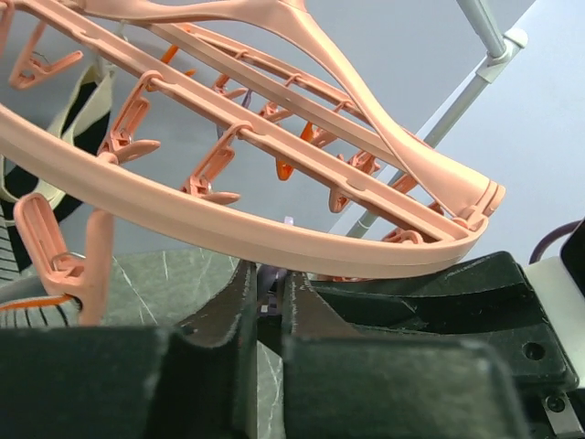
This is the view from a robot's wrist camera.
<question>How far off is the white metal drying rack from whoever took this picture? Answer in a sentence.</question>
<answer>It's about 425 mm away.</answer>
